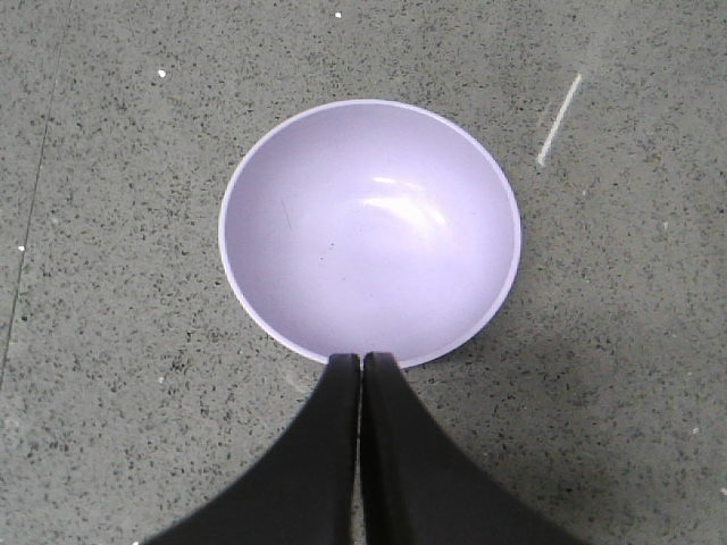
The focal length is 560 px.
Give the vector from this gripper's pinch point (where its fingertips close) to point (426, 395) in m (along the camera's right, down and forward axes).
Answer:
(0.031, 0.039, 0.156)

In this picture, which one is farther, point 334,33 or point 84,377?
point 334,33

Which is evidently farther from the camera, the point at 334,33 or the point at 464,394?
the point at 334,33

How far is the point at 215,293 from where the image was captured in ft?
0.971

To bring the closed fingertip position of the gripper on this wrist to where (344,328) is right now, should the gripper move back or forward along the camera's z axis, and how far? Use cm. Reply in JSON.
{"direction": "forward", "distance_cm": 14.9}

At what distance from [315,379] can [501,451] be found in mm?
95

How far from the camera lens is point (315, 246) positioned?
29.1 centimetres

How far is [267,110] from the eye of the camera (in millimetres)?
345

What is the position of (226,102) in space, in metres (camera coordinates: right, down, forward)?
(-0.084, -0.093, 0.348)

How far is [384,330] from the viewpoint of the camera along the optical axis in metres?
0.271

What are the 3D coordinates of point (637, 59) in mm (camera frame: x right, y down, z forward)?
(180, -128, 373)

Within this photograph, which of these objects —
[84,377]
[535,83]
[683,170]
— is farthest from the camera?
[535,83]

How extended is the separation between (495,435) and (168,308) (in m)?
0.175

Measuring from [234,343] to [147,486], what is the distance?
7.4 centimetres

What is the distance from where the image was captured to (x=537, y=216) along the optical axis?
321 mm

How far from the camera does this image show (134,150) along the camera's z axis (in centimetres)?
33.2

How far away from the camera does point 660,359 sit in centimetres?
28.9

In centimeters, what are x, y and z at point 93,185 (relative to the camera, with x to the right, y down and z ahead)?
(-15.2, -3.9, 32.2)

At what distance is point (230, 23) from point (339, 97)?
0.095 meters

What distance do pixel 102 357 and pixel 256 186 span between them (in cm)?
11.5

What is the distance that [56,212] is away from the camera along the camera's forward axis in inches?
12.37

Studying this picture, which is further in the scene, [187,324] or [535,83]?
[535,83]

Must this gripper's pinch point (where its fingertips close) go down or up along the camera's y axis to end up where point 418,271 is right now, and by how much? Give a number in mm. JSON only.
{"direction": "up", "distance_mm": 21}

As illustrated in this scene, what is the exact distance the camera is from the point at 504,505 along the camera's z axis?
0.067 metres

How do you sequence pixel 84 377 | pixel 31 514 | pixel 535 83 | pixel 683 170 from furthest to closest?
pixel 535 83 → pixel 683 170 → pixel 84 377 → pixel 31 514

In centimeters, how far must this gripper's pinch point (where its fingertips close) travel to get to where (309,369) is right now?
16.3

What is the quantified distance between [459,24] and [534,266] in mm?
178
